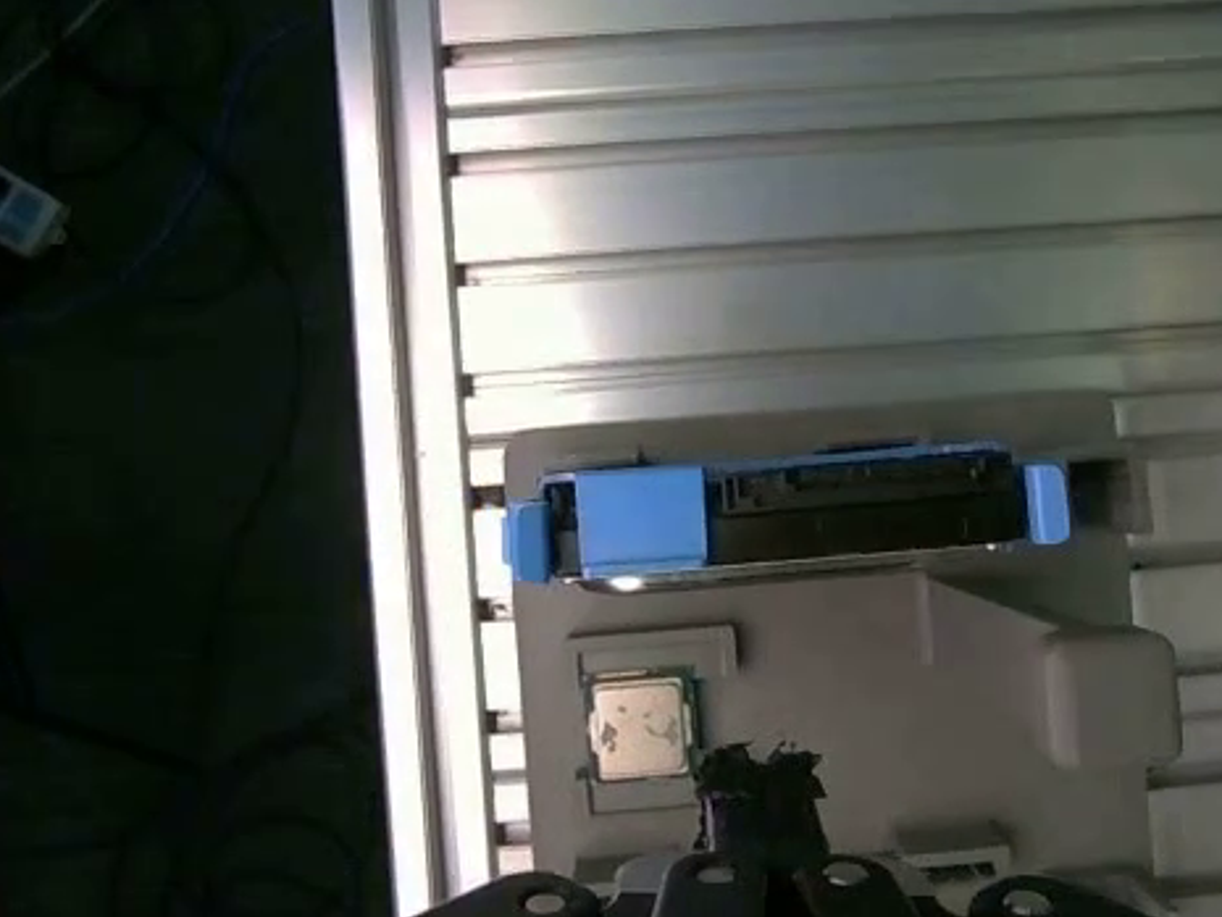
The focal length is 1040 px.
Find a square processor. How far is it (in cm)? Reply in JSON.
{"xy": [637, 713], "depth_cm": 34.6}
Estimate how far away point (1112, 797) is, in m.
0.365
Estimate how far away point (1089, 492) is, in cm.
35.0
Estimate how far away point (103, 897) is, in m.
1.143
